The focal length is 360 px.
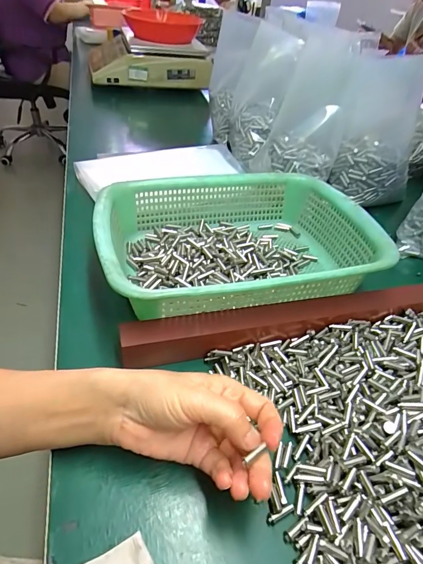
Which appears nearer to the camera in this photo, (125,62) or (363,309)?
(363,309)

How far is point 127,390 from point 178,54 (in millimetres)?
978

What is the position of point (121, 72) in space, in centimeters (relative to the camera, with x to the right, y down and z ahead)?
(-23.1, -53.8, 91.2)

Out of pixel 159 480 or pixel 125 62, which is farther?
pixel 125 62

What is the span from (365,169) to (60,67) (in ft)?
6.810

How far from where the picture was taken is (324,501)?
248 mm

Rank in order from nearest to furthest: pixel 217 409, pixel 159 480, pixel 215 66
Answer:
pixel 217 409, pixel 159 480, pixel 215 66

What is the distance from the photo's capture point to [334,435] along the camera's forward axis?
28.1 centimetres

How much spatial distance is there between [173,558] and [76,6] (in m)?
2.177

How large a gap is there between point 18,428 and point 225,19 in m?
0.737

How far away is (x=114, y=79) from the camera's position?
0.922m

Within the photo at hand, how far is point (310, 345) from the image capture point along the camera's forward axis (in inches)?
13.70

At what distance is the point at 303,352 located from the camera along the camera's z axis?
0.349 metres

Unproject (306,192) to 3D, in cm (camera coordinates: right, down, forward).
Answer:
(13.1, -12.3, 49.0)

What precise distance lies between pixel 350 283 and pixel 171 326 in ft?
0.622

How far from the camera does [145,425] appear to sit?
23.7 centimetres

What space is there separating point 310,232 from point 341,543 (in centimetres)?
36.2

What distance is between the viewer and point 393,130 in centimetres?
55.6

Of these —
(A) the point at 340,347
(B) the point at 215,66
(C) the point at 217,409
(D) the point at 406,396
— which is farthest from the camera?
(B) the point at 215,66

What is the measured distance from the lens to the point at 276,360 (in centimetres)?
33.2

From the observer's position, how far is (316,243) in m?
0.482

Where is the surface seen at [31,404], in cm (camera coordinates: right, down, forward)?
(-12.5, 8.6, 24.8)

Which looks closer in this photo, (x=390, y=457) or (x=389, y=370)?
(x=390, y=457)
